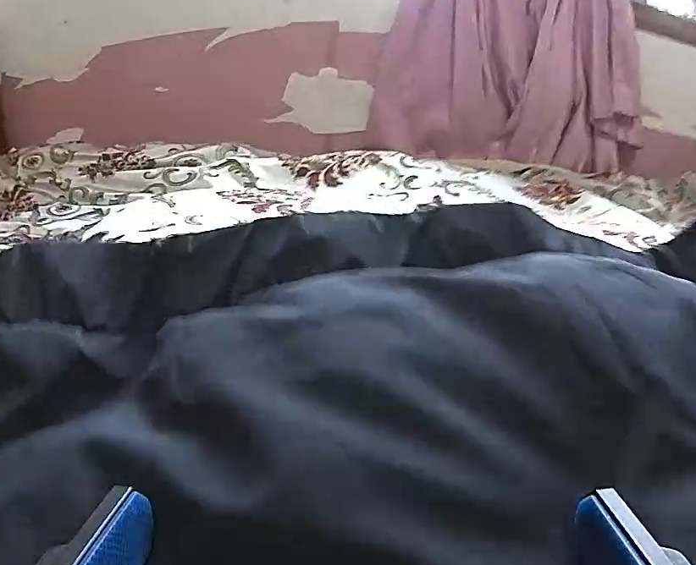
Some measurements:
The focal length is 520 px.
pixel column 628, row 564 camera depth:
8 centimeters.
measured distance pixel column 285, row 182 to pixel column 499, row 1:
69 centimeters.
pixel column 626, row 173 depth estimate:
119 centimeters.
